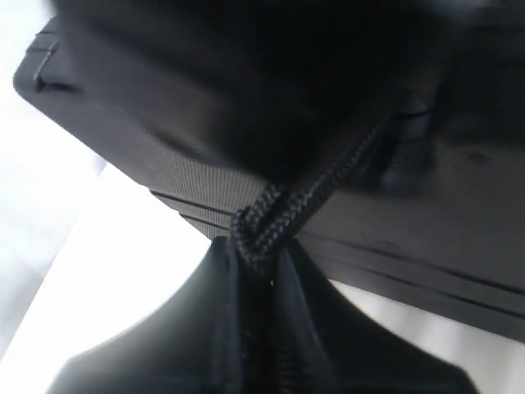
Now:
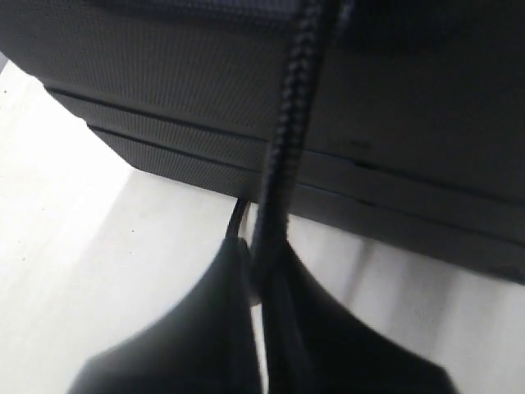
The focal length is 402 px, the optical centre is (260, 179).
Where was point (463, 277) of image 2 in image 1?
[515, 348]
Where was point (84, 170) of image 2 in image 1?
[173, 243]
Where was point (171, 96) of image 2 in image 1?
[243, 205]
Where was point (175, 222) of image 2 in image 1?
hidden
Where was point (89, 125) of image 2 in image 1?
[180, 214]
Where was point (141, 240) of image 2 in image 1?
hidden
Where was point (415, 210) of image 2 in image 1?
[453, 292]
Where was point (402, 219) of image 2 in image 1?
[445, 298]
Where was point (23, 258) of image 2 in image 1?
[126, 320]
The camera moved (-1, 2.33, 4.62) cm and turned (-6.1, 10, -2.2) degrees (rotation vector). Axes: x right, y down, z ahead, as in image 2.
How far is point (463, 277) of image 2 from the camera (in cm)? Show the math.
Match in image 1: (515, 348)
Lens distortion: small
With the camera's turn undone = (515, 348) rotated by (6.1, -10, 2.2) degrees = (414, 295)
Disparity in x = 414 - 463 = -49 px
Pixels from centre = 414 - 260 = 154 px
Depth = (focal length * move right - pixels from centre * move ahead) / disparity = (402 * (-1) - 154 * 4.62) / (-49) = (-402 - 711.48) / (-49) = -1113.48 / (-49) = 22.7 cm
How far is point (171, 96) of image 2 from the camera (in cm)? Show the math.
Match in image 1: (243, 205)
Lens distortion: small
With the camera's turn undone = (243, 205) rotated by (6.1, -10, 2.2) degrees = (171, 160)
Disparity in y = 160 - 96 = 64 px
Pixels from centre = 160 - 179 = -19 px
Depth = (focal length * move down - pixels from centre * move ahead) / disparity = (402 * 2.33 - (-19) * 4.62) / 64 = (936.66 - (-87.78)) / 64 = 1024.44 / 64 = 16.0 cm
